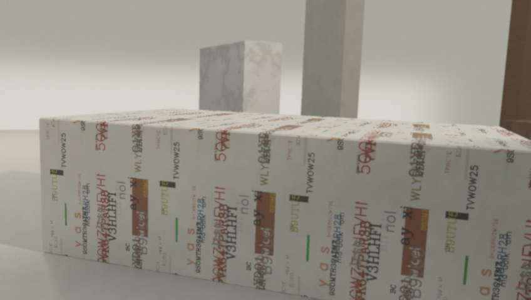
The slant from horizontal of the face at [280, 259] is 90 deg.
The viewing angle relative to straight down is 82 deg.
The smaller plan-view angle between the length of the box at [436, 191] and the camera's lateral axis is 18 deg.
